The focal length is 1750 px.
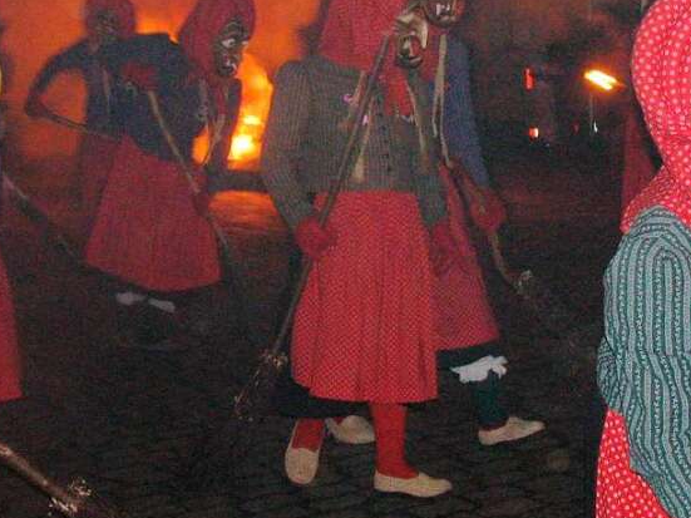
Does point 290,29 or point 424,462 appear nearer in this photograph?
point 424,462

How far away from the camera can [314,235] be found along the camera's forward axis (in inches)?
233

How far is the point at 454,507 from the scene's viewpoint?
19.9 ft

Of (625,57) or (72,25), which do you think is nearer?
(625,57)

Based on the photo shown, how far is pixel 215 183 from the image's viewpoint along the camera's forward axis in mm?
9201

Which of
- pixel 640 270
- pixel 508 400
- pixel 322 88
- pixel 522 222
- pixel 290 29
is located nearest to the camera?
pixel 640 270

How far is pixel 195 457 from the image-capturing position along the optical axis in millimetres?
6457

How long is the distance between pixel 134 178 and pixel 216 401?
1837mm

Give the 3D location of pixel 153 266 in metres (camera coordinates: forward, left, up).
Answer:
(9.29, 1.02, -0.04)

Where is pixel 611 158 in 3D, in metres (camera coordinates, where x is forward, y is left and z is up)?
(19.17, -2.91, 1.10)

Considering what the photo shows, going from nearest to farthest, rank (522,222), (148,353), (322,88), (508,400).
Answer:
(322,88), (508,400), (148,353), (522,222)

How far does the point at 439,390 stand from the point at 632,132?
172 centimetres

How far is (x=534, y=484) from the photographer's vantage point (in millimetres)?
6304

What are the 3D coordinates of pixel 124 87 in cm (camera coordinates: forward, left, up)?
(942, 119, 93)

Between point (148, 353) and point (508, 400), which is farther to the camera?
point (148, 353)

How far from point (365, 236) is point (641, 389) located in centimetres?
338

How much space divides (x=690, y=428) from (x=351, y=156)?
3.43 m

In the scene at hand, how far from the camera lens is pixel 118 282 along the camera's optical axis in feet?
31.3

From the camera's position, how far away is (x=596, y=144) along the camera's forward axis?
794 inches

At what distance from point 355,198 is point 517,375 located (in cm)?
243

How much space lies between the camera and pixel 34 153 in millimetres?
21384

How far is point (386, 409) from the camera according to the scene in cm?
615

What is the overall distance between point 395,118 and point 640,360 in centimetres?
345
